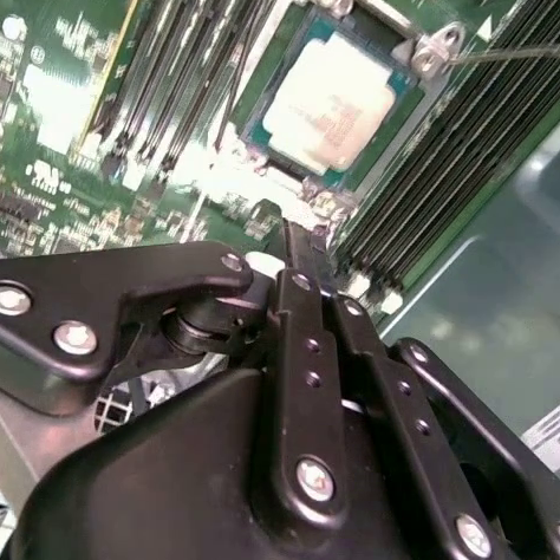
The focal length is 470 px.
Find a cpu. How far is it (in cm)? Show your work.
Pixel: (333, 99)
Opposite edges: (294, 158), (364, 52)
Size in pixels = √((364 - 294)² + (158 - 52)²) = 127 px
Physical size ≈ 4.9 cm
Distance = focal length · physical size / size in pixels = 470 · 4.9 / 127 = 18.1 cm
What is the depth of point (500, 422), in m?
0.104
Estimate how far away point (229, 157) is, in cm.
20.2
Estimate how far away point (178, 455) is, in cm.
6.4
